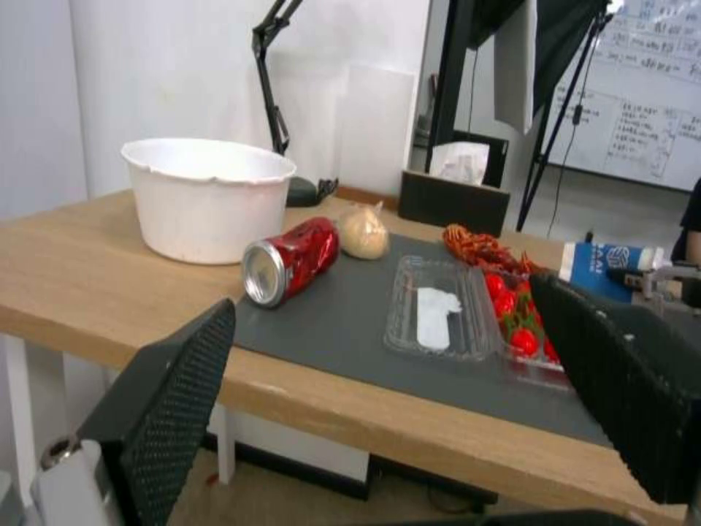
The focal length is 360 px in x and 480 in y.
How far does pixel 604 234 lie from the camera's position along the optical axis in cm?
267.7

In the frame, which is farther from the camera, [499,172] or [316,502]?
[499,172]

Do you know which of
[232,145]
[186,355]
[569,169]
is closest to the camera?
[186,355]

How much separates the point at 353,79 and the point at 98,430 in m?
0.810

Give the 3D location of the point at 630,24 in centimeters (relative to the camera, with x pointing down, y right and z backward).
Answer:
(-111.1, 171.9, -215.7)

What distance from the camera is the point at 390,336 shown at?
1.178 feet

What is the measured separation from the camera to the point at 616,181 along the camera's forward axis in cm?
257.3

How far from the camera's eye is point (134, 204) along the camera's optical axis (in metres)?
0.605

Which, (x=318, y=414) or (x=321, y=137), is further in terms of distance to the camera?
(x=321, y=137)

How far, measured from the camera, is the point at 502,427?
0.290 metres

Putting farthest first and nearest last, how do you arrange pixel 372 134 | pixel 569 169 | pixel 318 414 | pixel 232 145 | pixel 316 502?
1. pixel 569 169
2. pixel 316 502
3. pixel 372 134
4. pixel 232 145
5. pixel 318 414

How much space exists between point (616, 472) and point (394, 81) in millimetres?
677

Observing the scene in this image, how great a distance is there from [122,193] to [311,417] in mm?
563

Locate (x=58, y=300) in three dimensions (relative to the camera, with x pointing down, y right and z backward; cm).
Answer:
(2.6, -29.2, -35.2)

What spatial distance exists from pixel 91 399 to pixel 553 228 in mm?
2958

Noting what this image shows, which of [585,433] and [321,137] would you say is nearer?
[585,433]

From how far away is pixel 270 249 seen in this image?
0.369 metres

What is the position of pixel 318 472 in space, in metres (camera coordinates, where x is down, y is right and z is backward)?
(0.519, -0.105, -1.190)

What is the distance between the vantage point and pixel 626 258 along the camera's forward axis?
491mm

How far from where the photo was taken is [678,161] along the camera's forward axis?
7.505ft

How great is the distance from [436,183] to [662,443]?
28.02 inches

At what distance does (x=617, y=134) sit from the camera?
90.64 inches

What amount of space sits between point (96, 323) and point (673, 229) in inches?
135.82
